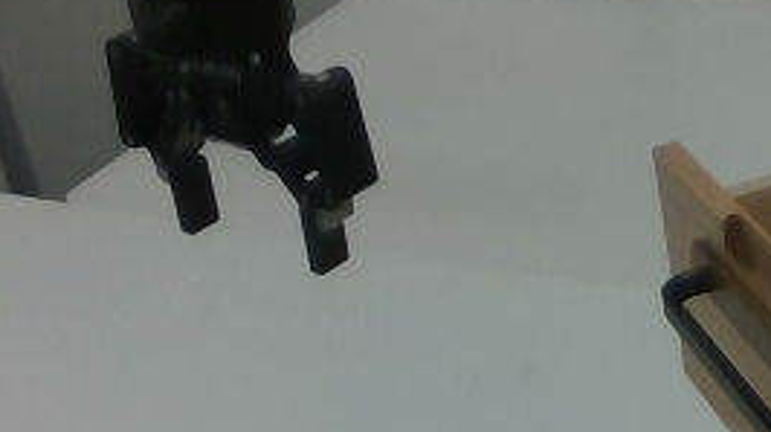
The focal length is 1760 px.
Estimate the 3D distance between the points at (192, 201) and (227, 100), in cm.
9.7
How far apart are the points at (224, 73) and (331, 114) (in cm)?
6.0
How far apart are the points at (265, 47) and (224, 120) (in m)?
0.044
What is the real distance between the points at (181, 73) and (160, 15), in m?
0.056
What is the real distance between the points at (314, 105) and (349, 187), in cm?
4.4
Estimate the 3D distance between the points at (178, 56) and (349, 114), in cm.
8.1
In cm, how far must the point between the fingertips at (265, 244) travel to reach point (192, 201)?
4.7
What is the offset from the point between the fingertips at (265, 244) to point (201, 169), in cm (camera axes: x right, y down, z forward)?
-3.5, -3.9, 1.1
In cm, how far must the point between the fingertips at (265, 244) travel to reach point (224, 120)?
8.3
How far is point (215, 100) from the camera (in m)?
0.823
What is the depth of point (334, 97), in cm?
80.5
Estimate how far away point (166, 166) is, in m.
0.885
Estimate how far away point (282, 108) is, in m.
0.834
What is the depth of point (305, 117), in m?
0.802
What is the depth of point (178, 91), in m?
0.836
